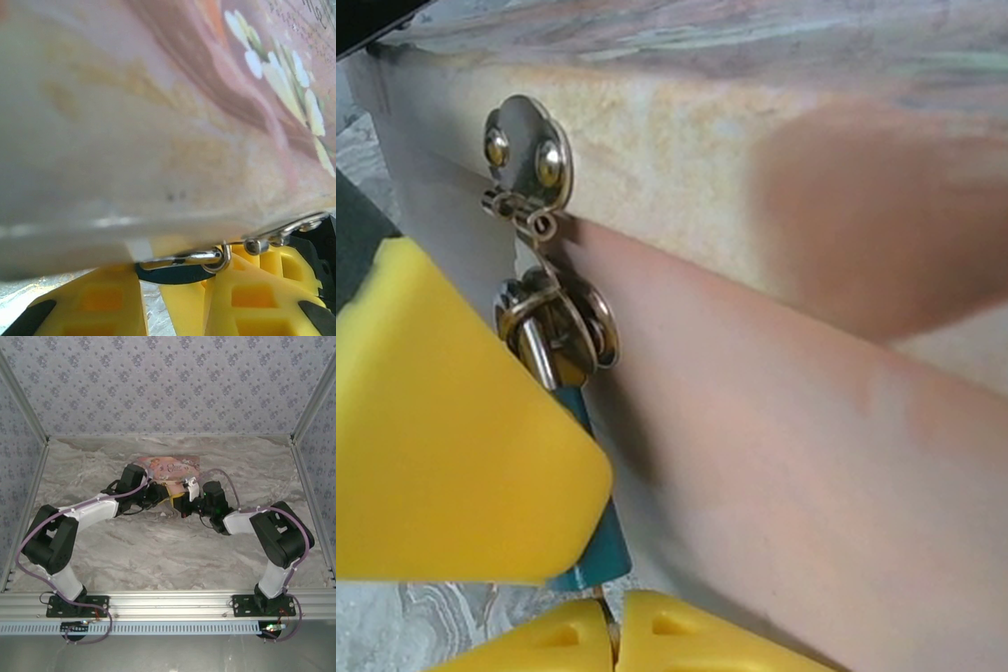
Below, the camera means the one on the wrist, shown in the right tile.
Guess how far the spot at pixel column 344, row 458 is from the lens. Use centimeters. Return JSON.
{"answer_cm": 5.7}
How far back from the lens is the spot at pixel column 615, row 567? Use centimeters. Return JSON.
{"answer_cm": 8.4}
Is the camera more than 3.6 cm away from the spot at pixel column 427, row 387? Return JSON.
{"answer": true}
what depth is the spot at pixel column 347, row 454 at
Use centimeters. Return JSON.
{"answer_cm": 5.7}
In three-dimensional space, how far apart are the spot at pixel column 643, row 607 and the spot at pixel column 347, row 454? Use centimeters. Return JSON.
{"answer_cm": 4.3}
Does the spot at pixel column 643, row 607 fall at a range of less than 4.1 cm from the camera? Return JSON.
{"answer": false}
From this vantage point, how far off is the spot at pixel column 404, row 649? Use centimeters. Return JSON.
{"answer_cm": 20.7}
